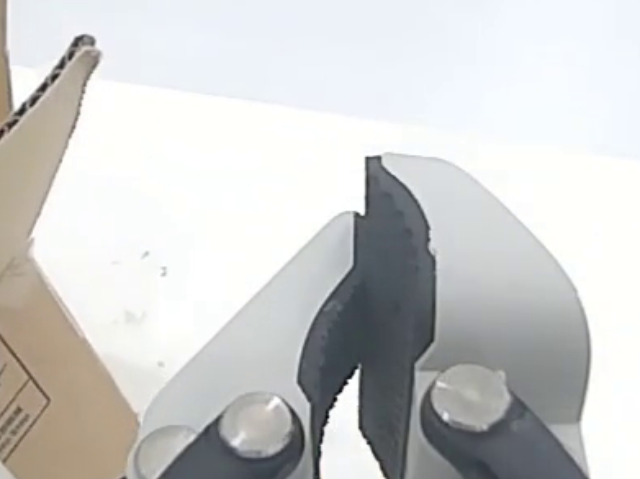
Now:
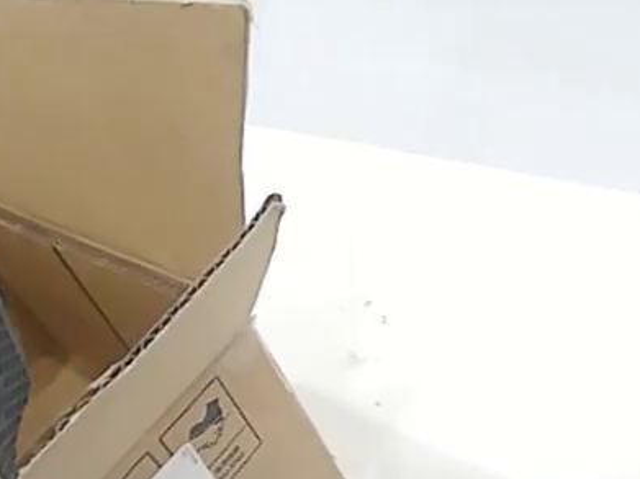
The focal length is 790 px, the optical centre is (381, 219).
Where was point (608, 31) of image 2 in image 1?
out of view
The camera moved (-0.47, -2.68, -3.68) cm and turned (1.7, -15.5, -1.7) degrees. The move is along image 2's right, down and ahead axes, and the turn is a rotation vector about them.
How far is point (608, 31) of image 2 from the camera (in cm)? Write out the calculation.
Match in image 1: out of view, so can't triangulate
Depth ≈ 181.5 cm
